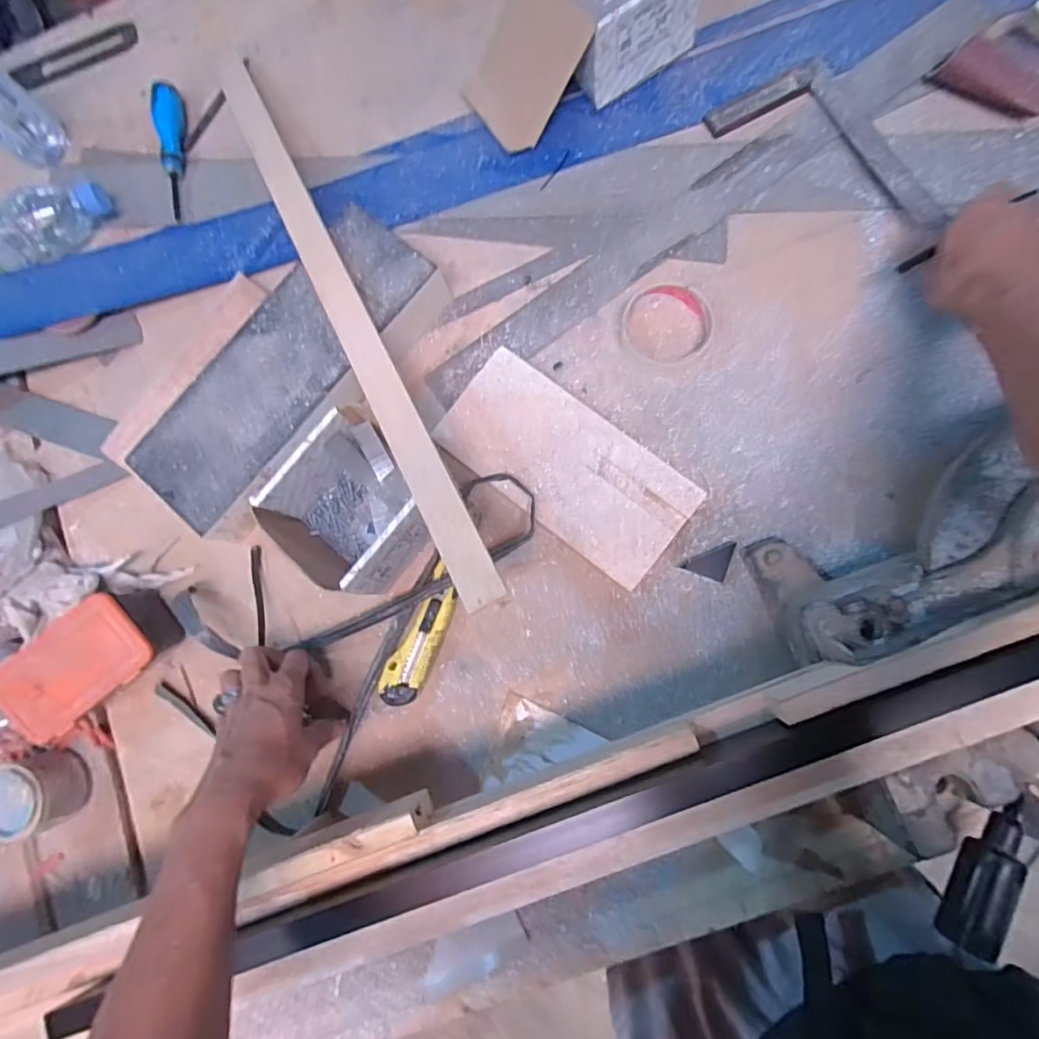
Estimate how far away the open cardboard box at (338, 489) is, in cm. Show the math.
Edges: (293, 450), (408, 566)
Actual span across the line of sight ≈ 15.6 cm
Span in the image = √((408 − 293)² + (566 − 450)²) = 163 px
Focal length ≈ 560 px
Distance from the camera = focal length × actual span ÷ span in the image = 560 × 15.6 ÷ 163 = 53.6 cm
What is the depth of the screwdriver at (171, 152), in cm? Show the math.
Edges: (159, 81), (179, 223)
Actual span across the line of sight ≈ 16.6 cm
Span in the image = √((179 − 159)² + (223 − 81)²) = 143 px
Distance from the camera = focal length × actual span ÷ span in the image = 560 × 16.6 ÷ 143 = 65.0 cm
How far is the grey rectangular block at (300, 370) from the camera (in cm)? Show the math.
Edges: (408, 243), (169, 507)
Actual span across the line of sight ≈ 36.3 cm
Span in the image = √((408 − 169)² + (507 − 243)²) = 356 px
Distance from the camera = focal length × actual span ÷ span in the image = 560 × 36.3 ÷ 356 = 57.1 cm
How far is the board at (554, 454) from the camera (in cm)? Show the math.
Edges: (464, 390), (671, 544)
Actual span across the line of sight ≈ 25.2 cm
Span in the image = √((671 − 464)² + (544 − 390)²) = 258 px
Distance from the camera = focal length × actual span ÷ span in the image = 560 × 25.2 ÷ 258 = 54.7 cm
